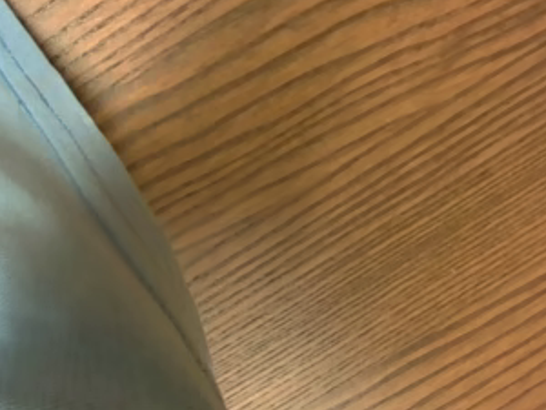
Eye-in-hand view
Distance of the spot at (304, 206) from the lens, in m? 0.248 m.
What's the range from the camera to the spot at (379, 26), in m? 0.240 m.
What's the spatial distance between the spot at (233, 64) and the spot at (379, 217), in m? 0.088 m.
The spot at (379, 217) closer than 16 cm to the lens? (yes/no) No.
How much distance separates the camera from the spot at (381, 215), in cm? 25.7 cm.
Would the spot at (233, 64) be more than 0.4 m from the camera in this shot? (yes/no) No.
